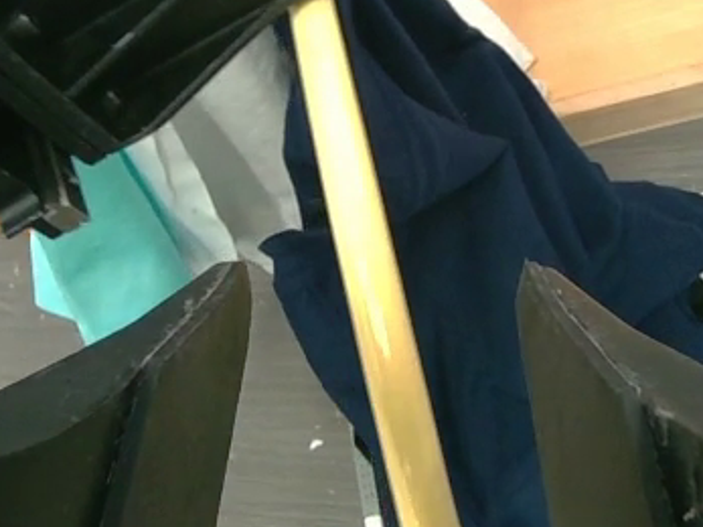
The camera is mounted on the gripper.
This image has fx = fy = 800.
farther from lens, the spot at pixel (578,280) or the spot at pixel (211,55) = spot at pixel (578,280)
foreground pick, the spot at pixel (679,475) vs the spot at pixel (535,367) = spot at pixel (679,475)
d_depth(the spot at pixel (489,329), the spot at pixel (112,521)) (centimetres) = 31
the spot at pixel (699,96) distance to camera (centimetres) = 58
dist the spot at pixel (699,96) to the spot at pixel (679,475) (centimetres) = 58
